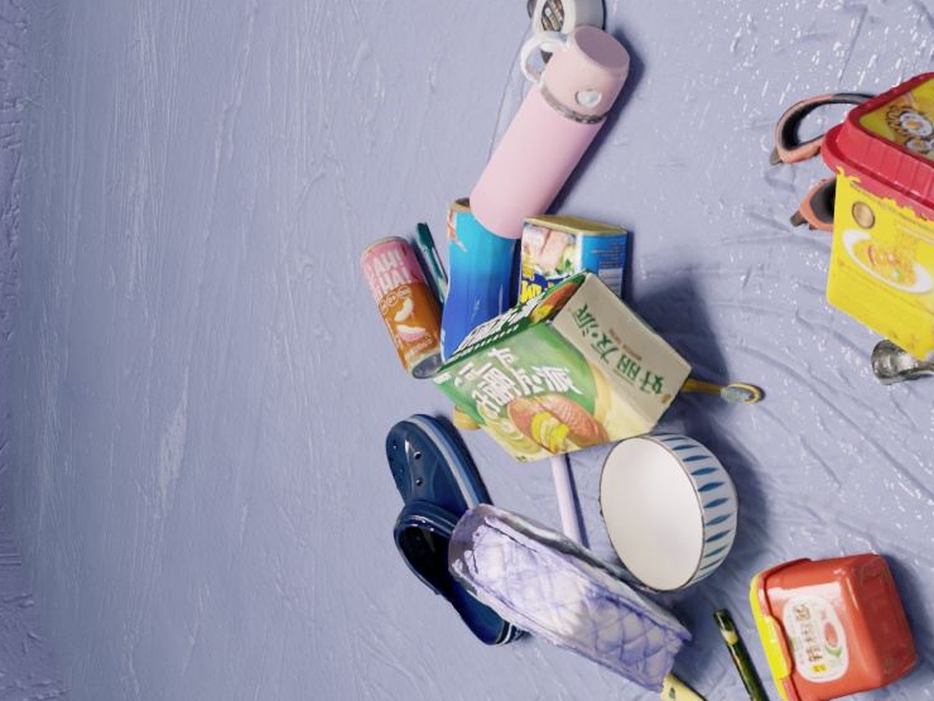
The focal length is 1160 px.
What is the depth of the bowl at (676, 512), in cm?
87.2
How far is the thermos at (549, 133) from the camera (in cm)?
96.2
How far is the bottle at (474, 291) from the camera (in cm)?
108.1
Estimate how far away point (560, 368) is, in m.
0.894
